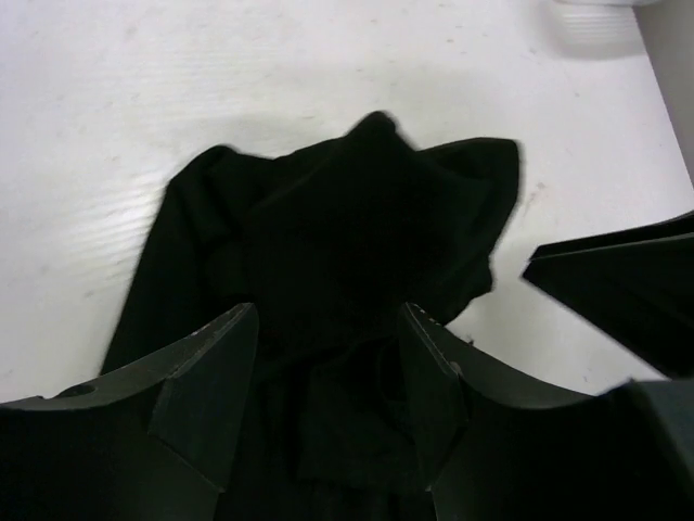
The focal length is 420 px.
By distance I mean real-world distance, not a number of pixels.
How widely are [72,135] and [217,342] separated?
15.2 cm

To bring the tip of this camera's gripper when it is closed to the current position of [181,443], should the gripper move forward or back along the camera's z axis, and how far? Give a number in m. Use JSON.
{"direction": "back", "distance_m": 0.067}

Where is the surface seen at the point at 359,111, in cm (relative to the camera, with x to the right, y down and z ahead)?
(1.3, -10.2, 27.8)

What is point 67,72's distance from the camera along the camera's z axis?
198mm

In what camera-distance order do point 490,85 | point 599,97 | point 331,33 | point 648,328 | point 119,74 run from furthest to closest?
1. point 599,97
2. point 490,85
3. point 331,33
4. point 119,74
5. point 648,328

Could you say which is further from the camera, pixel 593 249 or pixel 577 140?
pixel 577 140

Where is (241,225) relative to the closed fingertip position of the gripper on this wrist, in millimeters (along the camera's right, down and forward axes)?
(-43, -37, 56)

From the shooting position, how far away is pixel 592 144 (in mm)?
409

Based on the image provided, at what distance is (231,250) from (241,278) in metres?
0.016

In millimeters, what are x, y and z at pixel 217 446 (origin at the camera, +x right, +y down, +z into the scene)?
(-30, 45, 105)

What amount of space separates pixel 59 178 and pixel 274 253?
0.342 ft

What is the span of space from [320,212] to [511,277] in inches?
8.17

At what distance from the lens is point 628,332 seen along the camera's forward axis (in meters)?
0.191

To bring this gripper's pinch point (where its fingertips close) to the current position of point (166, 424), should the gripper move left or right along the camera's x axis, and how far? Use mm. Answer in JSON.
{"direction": "left", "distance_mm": 26}

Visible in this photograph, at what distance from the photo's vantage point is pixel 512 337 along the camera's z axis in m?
0.316

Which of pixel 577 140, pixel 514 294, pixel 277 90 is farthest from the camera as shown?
pixel 577 140

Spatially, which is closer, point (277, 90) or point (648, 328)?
point (648, 328)

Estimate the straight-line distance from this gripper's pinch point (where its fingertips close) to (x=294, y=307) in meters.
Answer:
0.045

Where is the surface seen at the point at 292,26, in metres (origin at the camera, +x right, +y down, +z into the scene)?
(-0.029, -0.150, 0.262)

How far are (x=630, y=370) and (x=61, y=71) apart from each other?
47.9 centimetres

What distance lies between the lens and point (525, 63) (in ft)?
1.232

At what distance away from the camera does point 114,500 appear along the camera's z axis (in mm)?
63

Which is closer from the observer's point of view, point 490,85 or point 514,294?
point 514,294

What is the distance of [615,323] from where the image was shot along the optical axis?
19.4cm

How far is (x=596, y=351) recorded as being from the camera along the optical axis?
36.5cm

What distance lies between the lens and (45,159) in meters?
0.188

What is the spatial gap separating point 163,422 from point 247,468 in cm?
15.4
